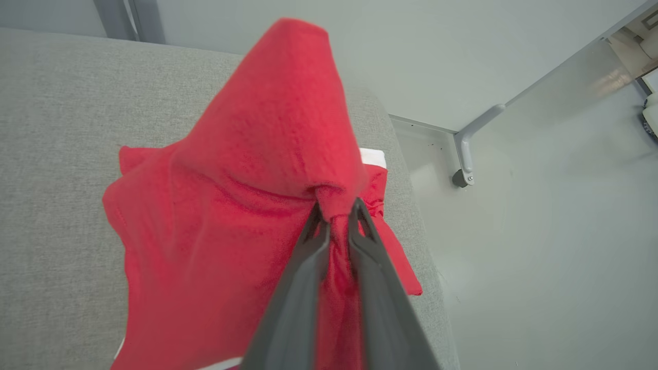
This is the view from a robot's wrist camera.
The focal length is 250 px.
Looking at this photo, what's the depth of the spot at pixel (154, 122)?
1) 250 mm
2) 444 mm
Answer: 1
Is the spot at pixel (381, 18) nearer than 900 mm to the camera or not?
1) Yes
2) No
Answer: 1
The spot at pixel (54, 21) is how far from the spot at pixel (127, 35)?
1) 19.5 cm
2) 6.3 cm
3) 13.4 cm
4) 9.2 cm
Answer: 3
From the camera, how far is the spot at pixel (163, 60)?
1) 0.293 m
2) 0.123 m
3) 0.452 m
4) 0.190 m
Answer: 1
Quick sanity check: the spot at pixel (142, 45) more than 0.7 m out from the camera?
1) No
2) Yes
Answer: 1
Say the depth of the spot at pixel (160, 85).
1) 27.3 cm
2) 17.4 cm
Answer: 1
